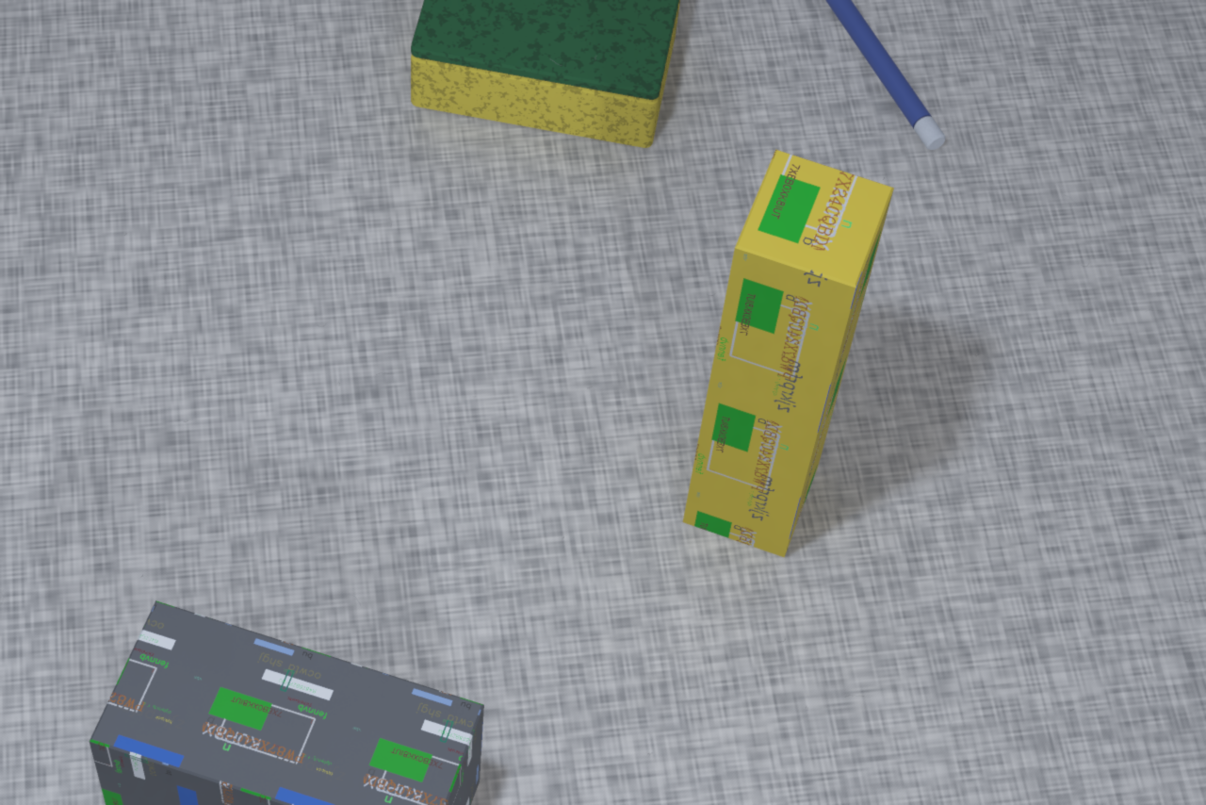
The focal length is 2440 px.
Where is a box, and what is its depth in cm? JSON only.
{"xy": [783, 348], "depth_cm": 87.8}
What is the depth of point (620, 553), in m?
0.992
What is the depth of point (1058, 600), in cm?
99.4
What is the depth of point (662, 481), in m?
1.012
